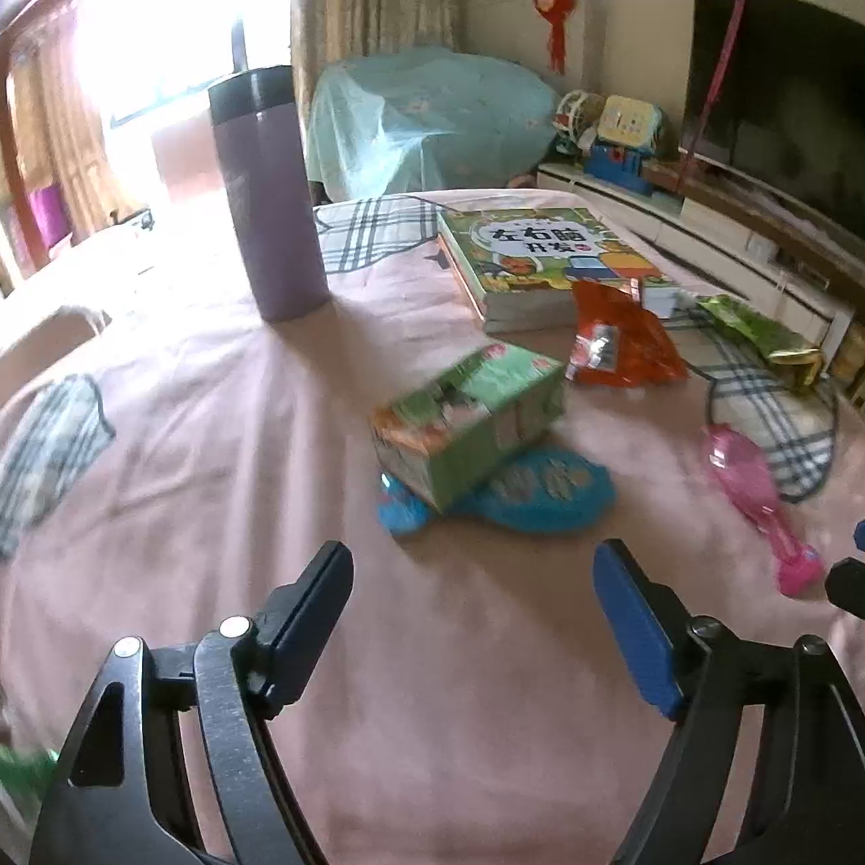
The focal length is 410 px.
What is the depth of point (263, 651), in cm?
6.7
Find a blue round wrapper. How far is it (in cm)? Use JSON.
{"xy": [536, 492], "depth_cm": 17.4}
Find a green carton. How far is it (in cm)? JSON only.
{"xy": [468, 419], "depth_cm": 16.5}
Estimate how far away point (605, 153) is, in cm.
112.7
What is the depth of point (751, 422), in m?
0.219
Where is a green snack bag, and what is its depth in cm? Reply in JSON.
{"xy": [757, 329], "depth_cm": 24.9}
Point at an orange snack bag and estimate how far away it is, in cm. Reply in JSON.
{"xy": [615, 340], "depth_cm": 22.4}
